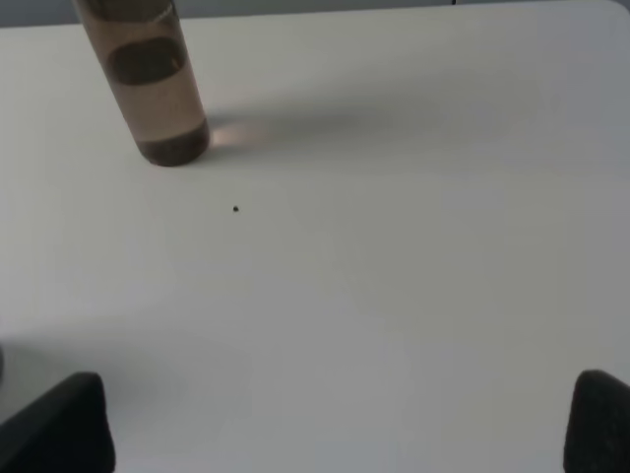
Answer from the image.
1. Could you tell me how far to the left or right the bottle near (x=136, y=38) is from the fingers? Reply in plain English.
The TCP must translate sideways to align with the bottle near (x=136, y=38), by 11.6 centimetres to the left.
2. Depth estimate for the bottle near (x=136, y=38), please. Reply in plain English.
Along the camera's viewing axis, the bottle near (x=136, y=38) is 41.5 centimetres out.
3. Vertical misalignment, gripper frame, to the bottle near (x=136, y=38): how much and which way? Reply in plain English.
In the end effector frame, the vertical misalignment between the approach axis and the bottle near (x=136, y=38) is 3.9 centimetres up.
